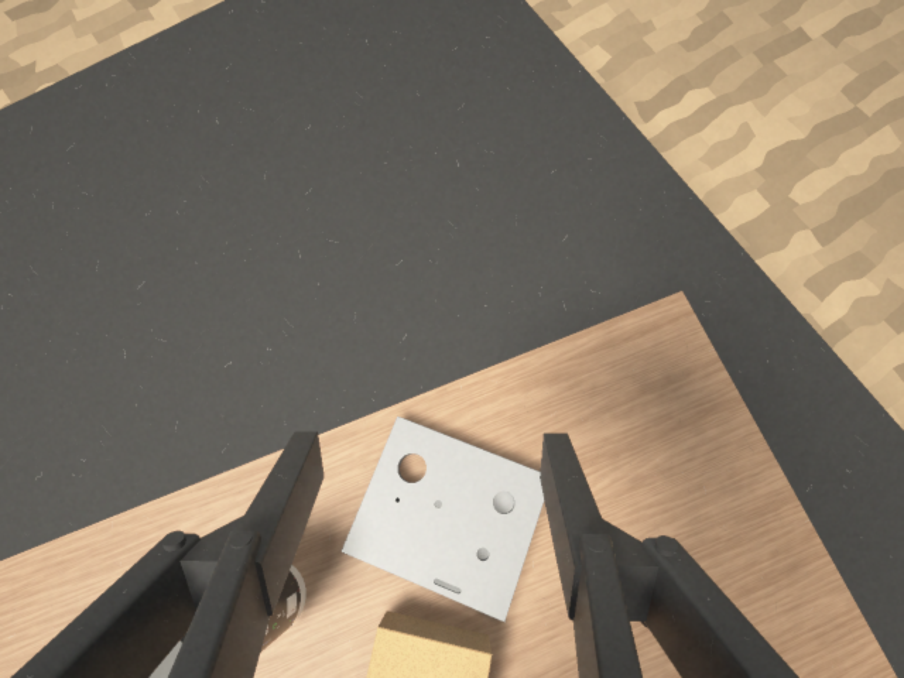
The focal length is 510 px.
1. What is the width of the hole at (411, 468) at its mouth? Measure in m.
0.025 m
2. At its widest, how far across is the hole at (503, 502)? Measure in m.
0.019 m
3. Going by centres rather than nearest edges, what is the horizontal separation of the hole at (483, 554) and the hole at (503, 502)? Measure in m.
0.045 m
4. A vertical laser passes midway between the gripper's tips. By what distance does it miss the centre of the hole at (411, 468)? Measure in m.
0.033 m
